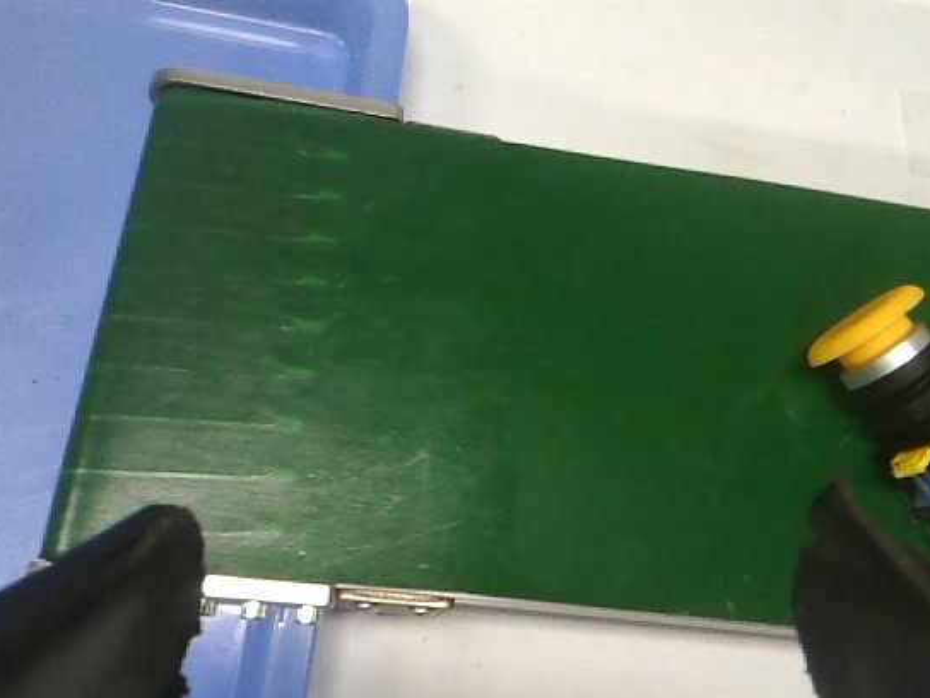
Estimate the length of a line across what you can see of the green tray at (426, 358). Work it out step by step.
Actual size ~ 14.6 cm
Edge pixels: (534, 599), (601, 159)
Size in pixels = sqrt((601 - 534)**2 + (599 - 159)**2) = 445 px
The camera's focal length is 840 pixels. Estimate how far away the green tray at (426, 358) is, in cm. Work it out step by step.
Depth = focal length * actual size / size in pixels = 840 * 14.6 / 445 = 27.6 cm
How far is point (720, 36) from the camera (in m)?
0.394
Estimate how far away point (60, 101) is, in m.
0.327
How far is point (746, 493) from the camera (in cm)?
26.0
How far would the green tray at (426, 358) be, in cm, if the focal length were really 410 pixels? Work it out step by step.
Depth = focal length * actual size / size in pixels = 410 * 14.6 / 445 = 13.5 cm
